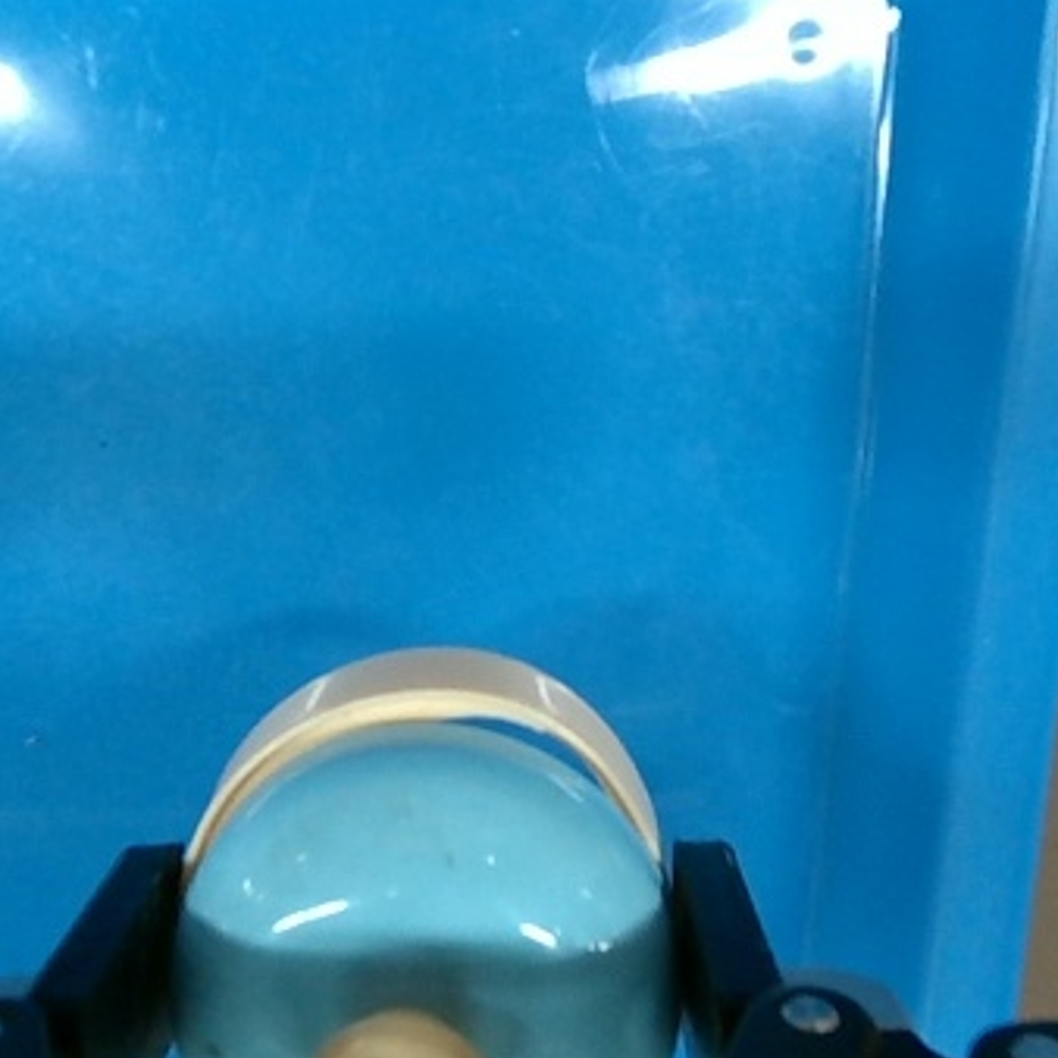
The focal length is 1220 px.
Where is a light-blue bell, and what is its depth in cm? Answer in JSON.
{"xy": [430, 946], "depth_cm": 12.1}
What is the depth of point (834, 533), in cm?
19.1
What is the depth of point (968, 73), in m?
0.16
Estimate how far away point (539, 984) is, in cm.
12.2
